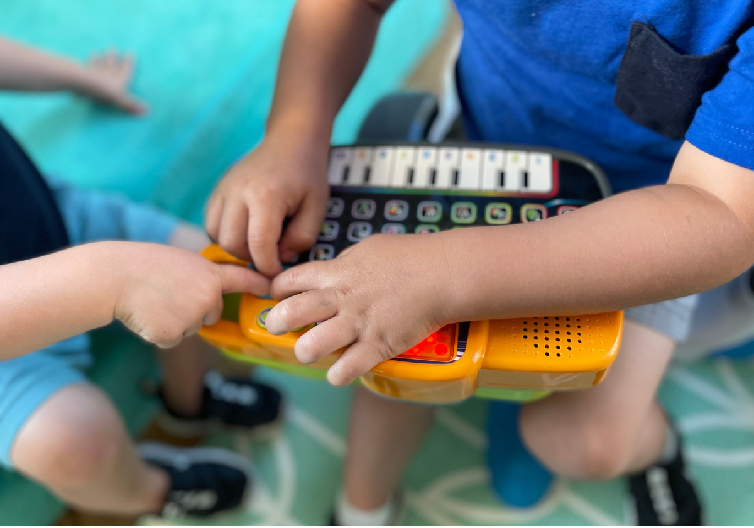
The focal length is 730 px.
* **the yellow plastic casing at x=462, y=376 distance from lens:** 45.9 centimeters
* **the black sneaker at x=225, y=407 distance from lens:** 81.8 centimeters
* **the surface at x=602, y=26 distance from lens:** 51.4 centimeters
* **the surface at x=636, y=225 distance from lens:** 46.2 centimeters
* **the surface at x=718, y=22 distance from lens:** 47.0 centimeters
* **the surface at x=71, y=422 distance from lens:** 61.7 centimeters
